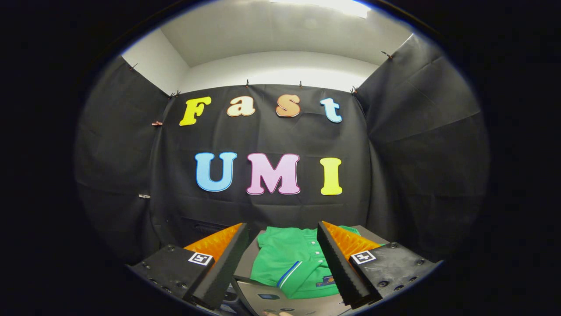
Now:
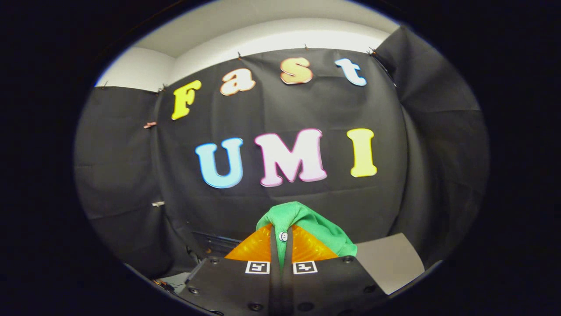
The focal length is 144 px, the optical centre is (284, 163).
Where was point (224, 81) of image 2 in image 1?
[231, 104]
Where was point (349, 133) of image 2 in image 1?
[321, 160]
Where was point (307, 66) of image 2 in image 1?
[298, 102]
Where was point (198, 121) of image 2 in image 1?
[202, 132]
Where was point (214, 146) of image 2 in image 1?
[212, 156]
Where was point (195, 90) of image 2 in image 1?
[205, 105]
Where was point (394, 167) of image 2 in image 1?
[358, 189]
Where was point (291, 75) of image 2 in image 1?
[284, 109]
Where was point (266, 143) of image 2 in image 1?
[256, 160]
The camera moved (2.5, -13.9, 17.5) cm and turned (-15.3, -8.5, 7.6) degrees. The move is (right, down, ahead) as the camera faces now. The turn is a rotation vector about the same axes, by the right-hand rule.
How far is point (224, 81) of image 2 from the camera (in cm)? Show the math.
In image 1: (231, 104)
Lens distortion: too large to triangulate
Depth by eye ≈ 77.1 cm
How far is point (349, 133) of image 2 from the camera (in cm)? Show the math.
In image 1: (321, 160)
Lens distortion: too large to triangulate
Depth by eye ≈ 71.3 cm
